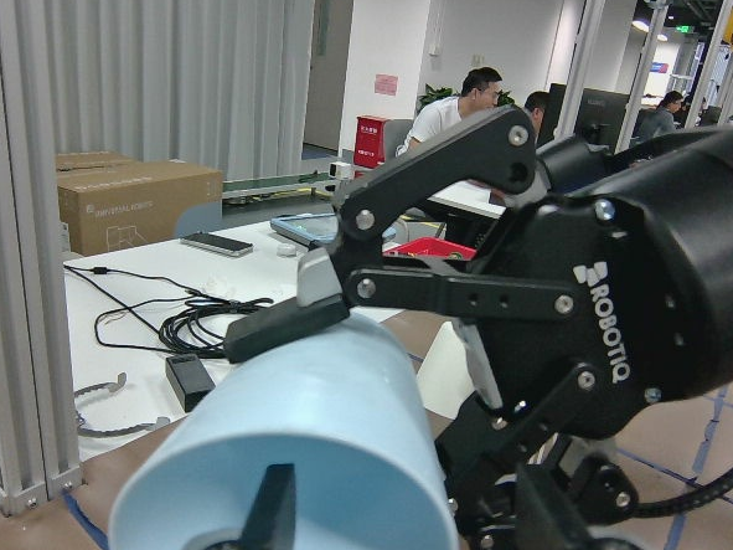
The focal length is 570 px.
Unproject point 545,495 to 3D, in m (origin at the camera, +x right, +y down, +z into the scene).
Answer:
(0.041, 0.050, 0.129)

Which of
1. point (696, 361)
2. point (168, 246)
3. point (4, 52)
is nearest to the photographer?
point (696, 361)

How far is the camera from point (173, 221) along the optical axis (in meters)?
3.094

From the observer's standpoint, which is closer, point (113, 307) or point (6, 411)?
point (6, 411)

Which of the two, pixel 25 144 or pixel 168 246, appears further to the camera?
pixel 168 246

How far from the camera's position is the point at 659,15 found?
1.622m

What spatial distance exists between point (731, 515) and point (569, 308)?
0.594m

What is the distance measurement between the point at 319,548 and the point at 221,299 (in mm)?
983

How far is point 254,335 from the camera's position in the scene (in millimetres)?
161

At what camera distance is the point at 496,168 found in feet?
0.534

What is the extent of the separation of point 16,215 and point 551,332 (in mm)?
385

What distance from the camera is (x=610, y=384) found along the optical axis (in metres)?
0.179

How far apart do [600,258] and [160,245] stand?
129.9 cm

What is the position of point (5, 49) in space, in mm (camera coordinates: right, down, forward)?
(-230, -144, 366)

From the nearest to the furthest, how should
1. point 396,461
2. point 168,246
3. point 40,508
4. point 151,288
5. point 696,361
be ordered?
point 396,461
point 696,361
point 40,508
point 151,288
point 168,246

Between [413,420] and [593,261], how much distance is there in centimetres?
7.3

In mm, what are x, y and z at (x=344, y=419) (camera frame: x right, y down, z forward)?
(-5, 31, 125)

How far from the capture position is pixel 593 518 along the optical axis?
0.615 ft

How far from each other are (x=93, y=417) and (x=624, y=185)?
73.9 cm

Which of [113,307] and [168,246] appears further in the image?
[168,246]

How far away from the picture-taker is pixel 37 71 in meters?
0.384

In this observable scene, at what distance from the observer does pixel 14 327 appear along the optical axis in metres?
0.427

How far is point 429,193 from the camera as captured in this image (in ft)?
0.529
